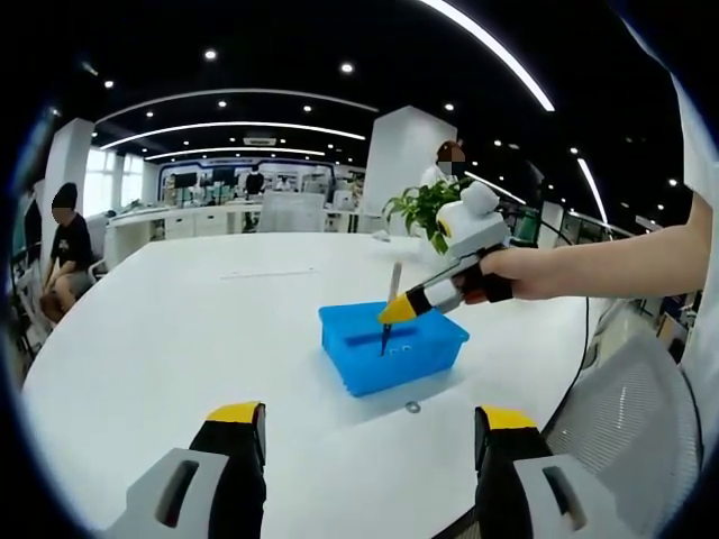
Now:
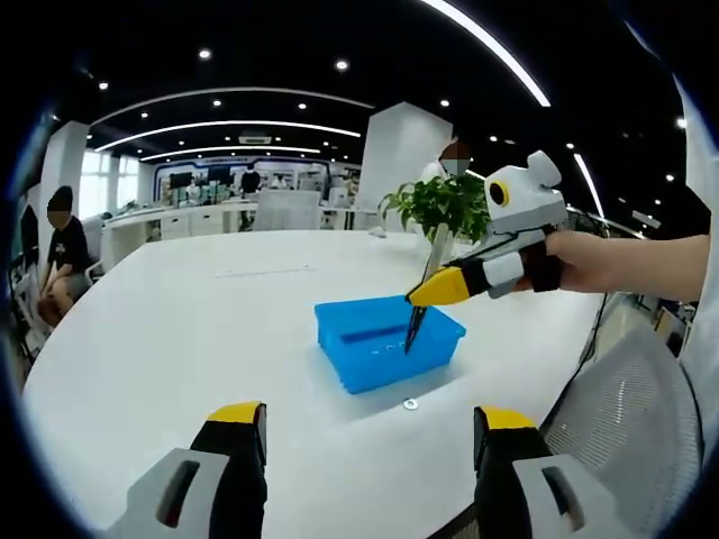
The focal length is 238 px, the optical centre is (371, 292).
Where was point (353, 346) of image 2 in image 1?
[356, 349]
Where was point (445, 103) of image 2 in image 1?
[449, 107]
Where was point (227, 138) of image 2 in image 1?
[232, 139]
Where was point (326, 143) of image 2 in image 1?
[330, 145]
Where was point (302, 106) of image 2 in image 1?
[307, 108]
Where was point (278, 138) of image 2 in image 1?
[282, 140]
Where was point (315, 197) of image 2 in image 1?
[319, 199]
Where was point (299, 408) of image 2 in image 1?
[303, 409]
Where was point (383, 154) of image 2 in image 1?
[387, 157]
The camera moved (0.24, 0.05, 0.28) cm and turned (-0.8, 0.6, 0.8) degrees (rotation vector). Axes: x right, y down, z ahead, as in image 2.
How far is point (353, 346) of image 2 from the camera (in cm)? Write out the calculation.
Same point in image 1: (356, 349)
Lens distortion: small
Without the rotation = (356, 349) rotated by (0.8, -0.6, -0.8) degrees = (354, 346)
Parallax in x = 354 - 353 = 1 px, too small to triangulate
Depth by eye: about 31.6 cm
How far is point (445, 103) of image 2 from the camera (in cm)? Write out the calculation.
Same point in image 1: (449, 107)
Lens distortion: too large to triangulate
Depth by eye: about 248.3 cm
